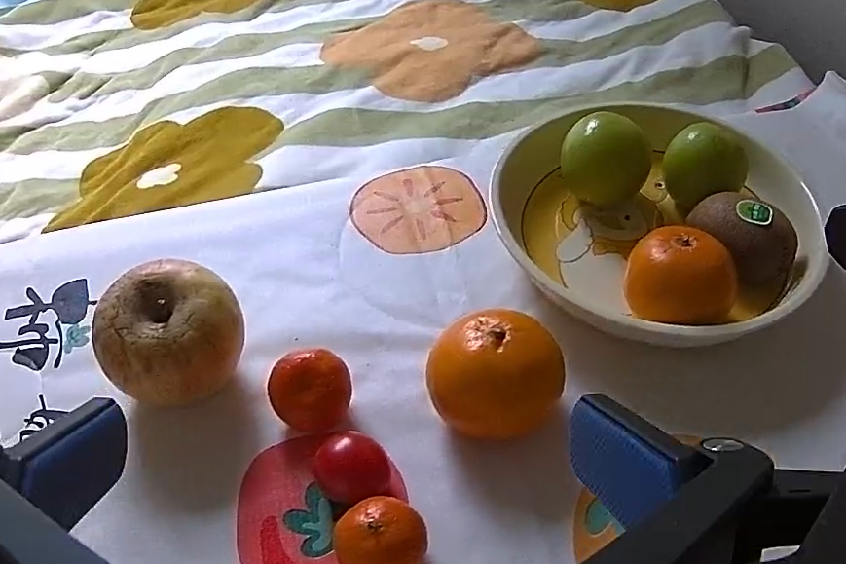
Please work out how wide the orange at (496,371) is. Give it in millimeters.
60 millimeters.

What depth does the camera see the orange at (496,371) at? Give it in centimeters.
29.5 centimeters.

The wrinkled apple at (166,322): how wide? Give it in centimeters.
7.1 centimeters.

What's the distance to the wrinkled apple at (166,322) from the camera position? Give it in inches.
12.8 inches.

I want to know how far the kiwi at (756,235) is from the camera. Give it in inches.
13.2 inches.

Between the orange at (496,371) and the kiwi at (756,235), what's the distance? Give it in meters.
0.167 meters.

